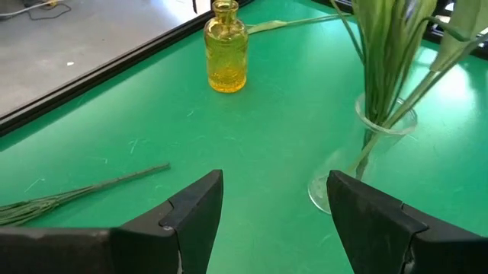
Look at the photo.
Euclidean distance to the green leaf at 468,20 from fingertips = 6.1 inches
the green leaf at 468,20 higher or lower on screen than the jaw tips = higher
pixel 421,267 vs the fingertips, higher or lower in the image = lower
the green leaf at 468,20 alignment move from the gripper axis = right 4.8 inches / up 2.9 inches
